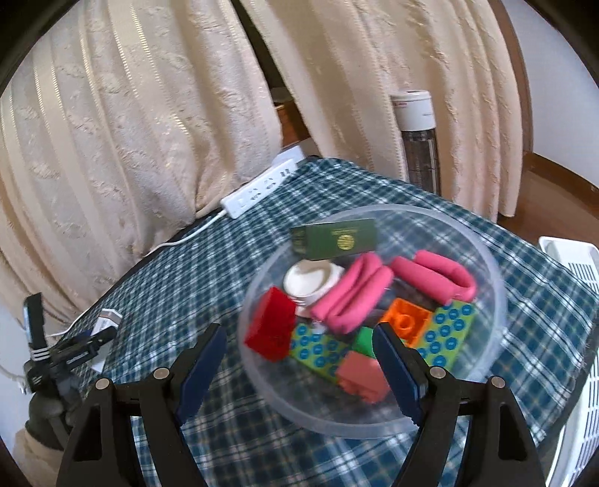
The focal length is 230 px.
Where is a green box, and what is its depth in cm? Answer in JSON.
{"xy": [315, 241], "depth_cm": 18.6}
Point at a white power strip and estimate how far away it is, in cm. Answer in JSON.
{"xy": [261, 186], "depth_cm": 46.1}
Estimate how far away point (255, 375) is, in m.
0.152
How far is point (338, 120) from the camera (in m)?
0.493
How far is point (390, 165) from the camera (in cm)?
49.7
